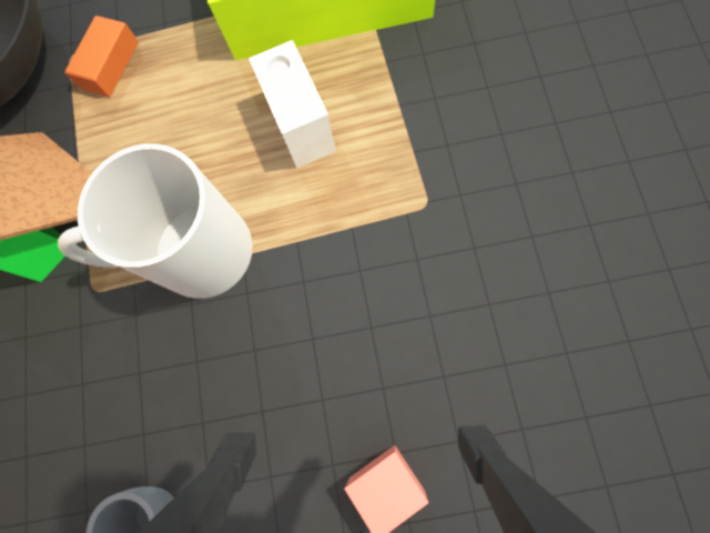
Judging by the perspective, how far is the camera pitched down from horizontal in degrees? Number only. 75
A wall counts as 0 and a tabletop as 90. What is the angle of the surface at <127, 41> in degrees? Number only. 0
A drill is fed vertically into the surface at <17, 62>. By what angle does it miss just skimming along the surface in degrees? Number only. 20
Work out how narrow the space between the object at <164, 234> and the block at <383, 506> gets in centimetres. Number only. 17
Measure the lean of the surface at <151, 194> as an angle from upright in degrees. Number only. 0
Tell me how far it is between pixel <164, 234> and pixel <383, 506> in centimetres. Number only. 27
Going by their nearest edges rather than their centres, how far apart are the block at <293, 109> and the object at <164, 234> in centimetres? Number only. 6
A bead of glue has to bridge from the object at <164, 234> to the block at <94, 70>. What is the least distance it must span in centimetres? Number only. 14
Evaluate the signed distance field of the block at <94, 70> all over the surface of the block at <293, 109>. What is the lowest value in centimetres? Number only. 15
